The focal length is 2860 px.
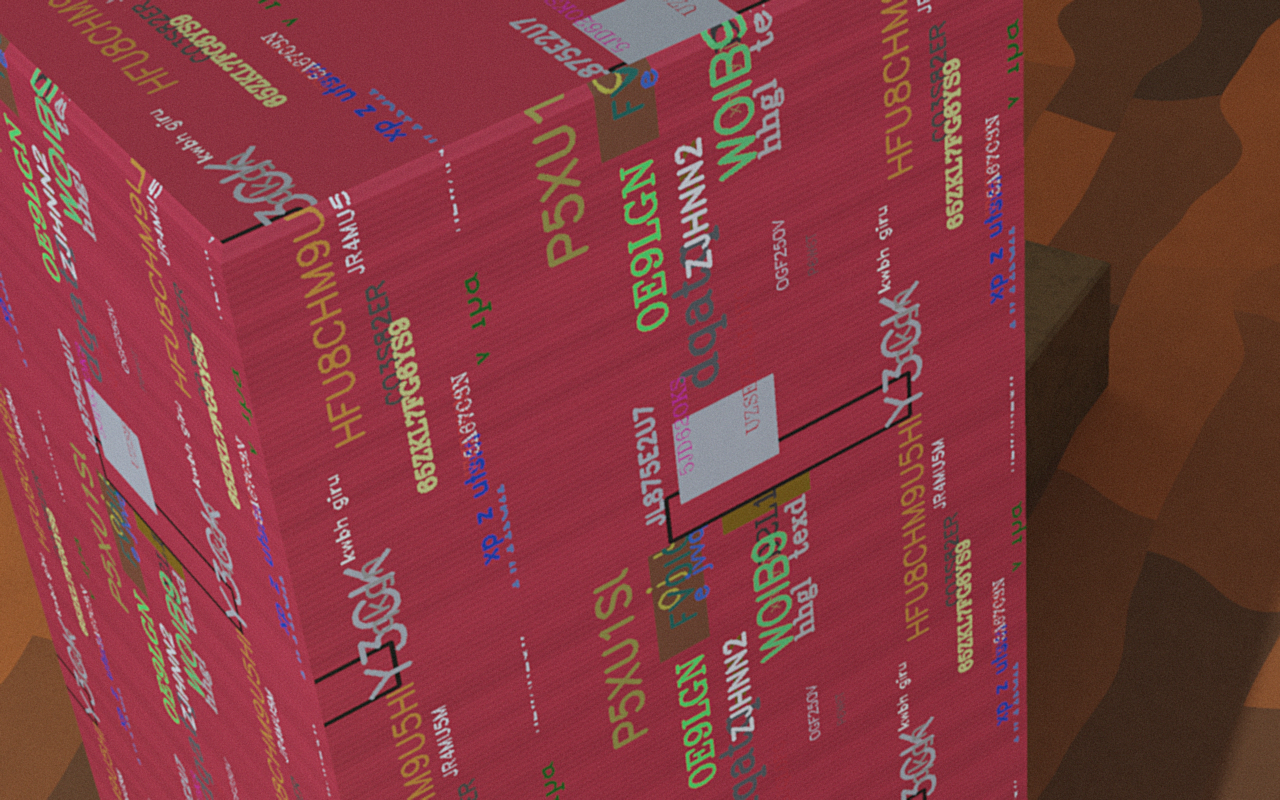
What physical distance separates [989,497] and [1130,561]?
215 mm

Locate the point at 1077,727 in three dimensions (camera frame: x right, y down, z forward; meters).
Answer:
(0.066, 0.050, 0.433)

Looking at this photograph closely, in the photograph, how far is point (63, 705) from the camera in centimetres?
45.7

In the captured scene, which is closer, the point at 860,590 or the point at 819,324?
the point at 819,324

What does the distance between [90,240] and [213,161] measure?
0.82 inches

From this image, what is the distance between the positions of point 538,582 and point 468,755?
1.6cm

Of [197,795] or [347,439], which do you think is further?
[197,795]

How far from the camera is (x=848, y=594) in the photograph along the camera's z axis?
24.8 centimetres

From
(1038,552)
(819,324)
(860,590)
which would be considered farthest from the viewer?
(1038,552)

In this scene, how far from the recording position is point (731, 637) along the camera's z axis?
0.241 metres

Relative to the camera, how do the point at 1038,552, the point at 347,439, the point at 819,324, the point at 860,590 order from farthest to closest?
the point at 1038,552, the point at 860,590, the point at 819,324, the point at 347,439

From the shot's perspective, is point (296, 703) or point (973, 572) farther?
point (973, 572)

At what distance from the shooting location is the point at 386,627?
0.711ft

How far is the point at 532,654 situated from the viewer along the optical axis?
0.228 metres

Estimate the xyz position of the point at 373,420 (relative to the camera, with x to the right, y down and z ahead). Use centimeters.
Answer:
(-1.9, 0.1, 20.6)

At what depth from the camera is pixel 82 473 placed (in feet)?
0.821

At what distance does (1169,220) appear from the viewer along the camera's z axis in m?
0.532

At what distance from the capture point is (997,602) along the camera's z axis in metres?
0.261

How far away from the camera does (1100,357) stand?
1.598 feet

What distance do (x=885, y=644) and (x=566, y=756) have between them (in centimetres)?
3.4

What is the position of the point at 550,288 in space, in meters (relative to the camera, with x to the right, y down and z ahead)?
(-0.007, -0.008, 0.209)

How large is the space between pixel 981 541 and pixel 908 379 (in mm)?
24

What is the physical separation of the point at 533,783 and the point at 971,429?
4.8 cm
